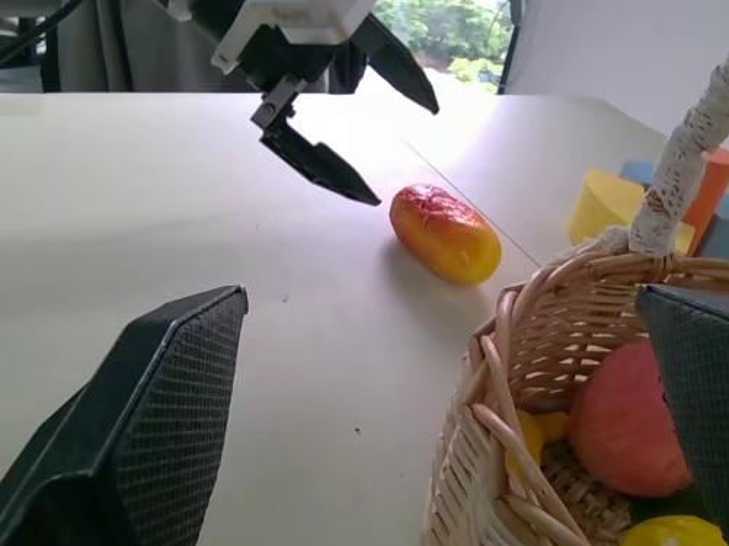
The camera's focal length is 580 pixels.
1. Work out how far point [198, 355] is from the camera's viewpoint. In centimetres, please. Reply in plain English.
In camera coordinates, point [198, 355] has a depth of 8.1 cm.
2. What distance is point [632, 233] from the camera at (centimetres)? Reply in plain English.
Point [632, 233] is at a depth of 24.9 cm.
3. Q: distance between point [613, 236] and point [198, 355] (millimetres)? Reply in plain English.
A string stretched from point [613, 236] to point [198, 355] would measure 224 mm.
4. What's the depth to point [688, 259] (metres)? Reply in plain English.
Point [688, 259] lies at roughly 0.249 m from the camera.
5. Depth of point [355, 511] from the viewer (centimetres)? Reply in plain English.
In this image, the depth of point [355, 511] is roughly 24.8 cm.
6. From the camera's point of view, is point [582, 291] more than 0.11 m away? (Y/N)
Y
